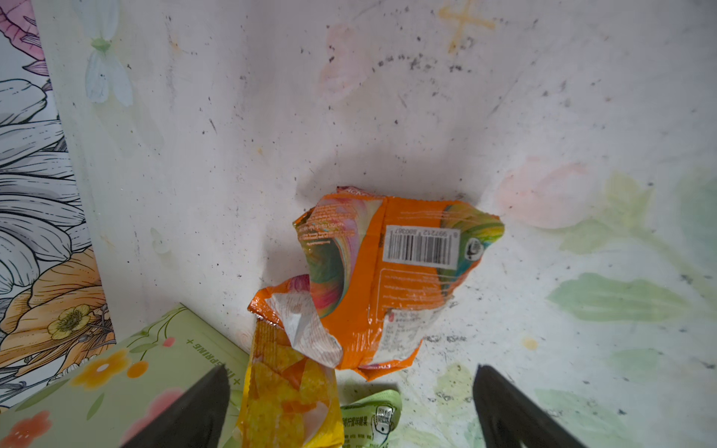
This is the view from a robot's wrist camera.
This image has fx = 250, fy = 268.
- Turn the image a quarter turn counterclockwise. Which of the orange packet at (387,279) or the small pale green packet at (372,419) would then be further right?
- The small pale green packet.
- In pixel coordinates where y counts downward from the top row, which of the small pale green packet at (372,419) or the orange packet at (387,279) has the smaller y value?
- The orange packet.
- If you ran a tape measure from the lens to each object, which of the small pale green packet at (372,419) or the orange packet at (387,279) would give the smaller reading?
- The orange packet.
